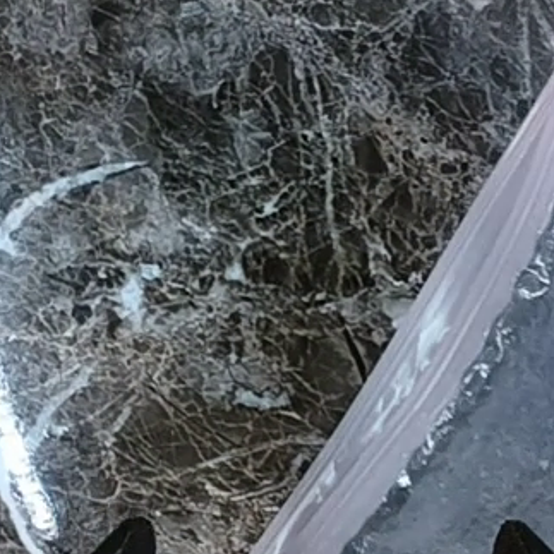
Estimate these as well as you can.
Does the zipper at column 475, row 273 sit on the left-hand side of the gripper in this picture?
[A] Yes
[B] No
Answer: [B] No
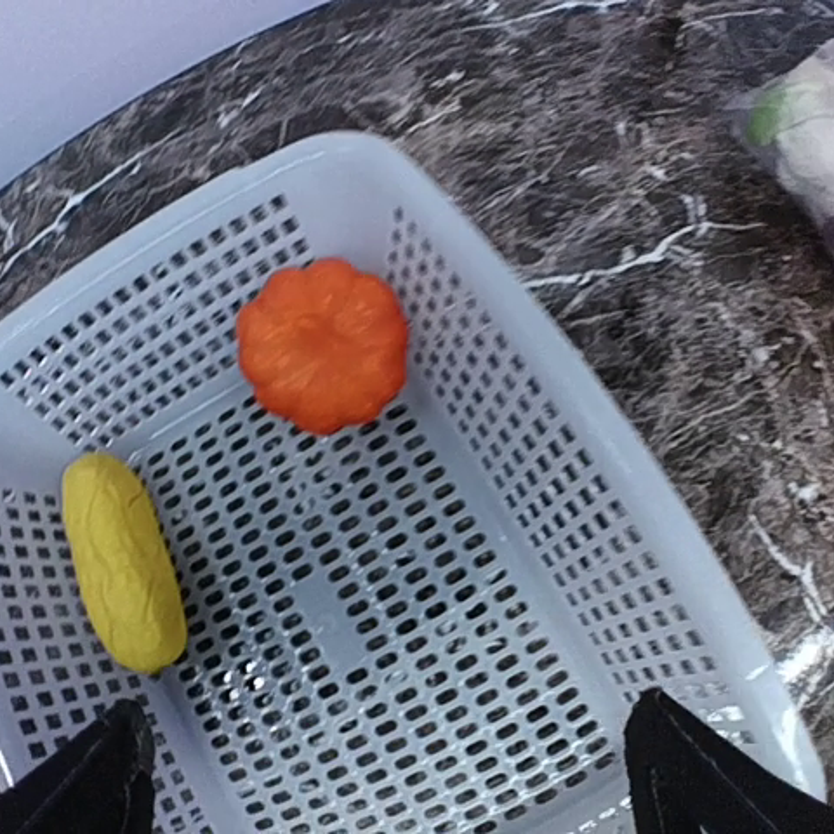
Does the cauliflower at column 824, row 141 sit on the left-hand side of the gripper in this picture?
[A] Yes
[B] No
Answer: [B] No
